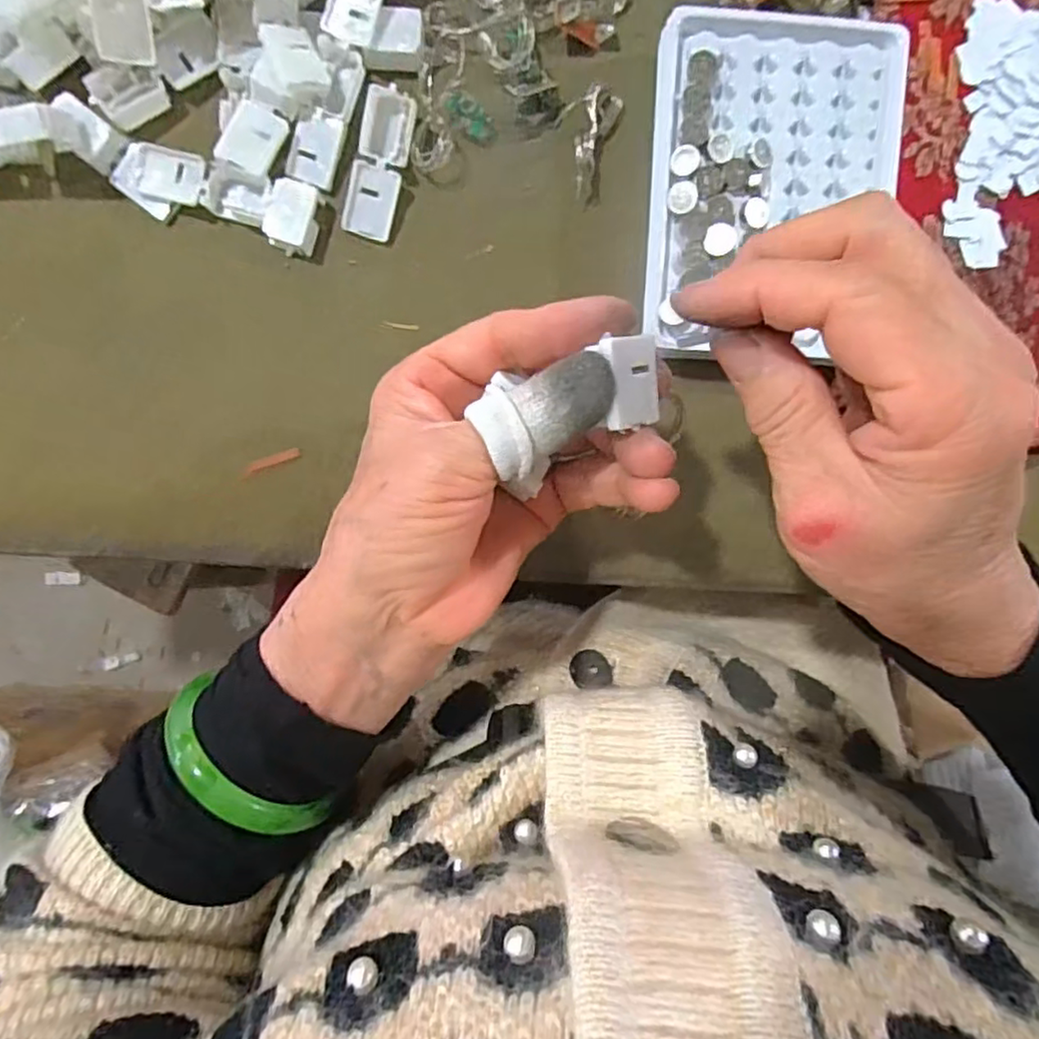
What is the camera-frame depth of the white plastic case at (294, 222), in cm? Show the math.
Edge pixels: (290, 178), (290, 255)
True span parallel to the image plane ~ 3.1 cm
Apparent span = 255 - 178 = 77 px
Focal length ~ 650 px
Distance = focal length * true span / apparent span = 650 * 3.1 / 77 = 26.2 cm
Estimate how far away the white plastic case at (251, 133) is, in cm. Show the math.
Edge pixels: (268, 107), (237, 170)
True span parallel to the image plane ~ 2.8 cm
Apparent span = sqrt((268 - 237)**2 + (170 - 107)**2) = 70 px
Distance = focal length * true span / apparent span = 650 * 2.8 / 70 = 26.0 cm
